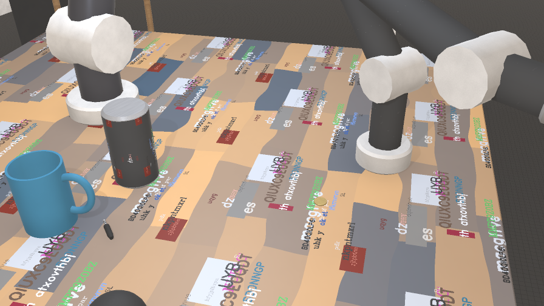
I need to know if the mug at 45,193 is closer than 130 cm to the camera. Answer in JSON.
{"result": true}
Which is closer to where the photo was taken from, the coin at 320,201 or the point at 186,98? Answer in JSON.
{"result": "coin at 320,201"}
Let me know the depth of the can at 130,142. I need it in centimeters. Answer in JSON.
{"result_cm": 73.8}
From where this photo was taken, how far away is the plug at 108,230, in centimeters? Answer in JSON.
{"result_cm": 69.7}
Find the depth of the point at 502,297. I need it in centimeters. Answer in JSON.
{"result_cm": 60.3}
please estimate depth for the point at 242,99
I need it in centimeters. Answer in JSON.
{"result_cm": 102.2}
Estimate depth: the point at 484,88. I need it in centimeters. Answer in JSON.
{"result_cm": 50.8}
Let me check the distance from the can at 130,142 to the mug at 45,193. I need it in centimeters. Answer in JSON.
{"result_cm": 13.2}
